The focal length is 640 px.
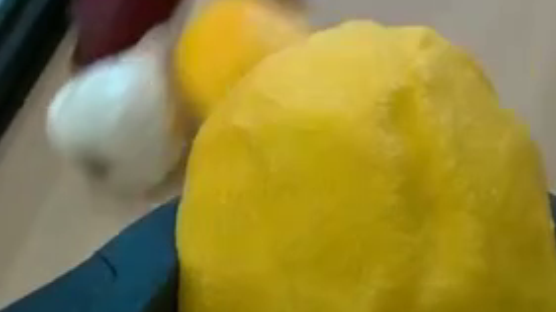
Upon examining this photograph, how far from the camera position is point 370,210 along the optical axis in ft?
0.22

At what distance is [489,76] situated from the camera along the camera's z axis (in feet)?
0.78

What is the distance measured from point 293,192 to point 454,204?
17 millimetres

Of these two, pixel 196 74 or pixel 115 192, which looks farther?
pixel 115 192

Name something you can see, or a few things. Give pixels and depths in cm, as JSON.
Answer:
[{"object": "yellow lemon", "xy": [369, 226], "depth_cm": 6.6}]

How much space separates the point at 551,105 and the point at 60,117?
17.2cm

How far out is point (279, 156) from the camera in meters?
0.07

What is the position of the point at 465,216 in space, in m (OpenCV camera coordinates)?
(0.020, 0.006, 0.067)

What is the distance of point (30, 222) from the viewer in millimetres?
244

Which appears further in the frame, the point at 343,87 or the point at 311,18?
the point at 311,18

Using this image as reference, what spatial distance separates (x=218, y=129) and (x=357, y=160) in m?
0.02

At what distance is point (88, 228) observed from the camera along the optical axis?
0.786 feet

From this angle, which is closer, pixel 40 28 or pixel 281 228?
pixel 281 228

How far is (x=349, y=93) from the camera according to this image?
0.235 feet

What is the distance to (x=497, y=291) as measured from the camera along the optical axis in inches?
2.59

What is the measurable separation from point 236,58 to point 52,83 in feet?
0.32

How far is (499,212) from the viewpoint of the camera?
0.224 ft

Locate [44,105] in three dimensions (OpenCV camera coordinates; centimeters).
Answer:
(-9.3, -2.1, 26.0)
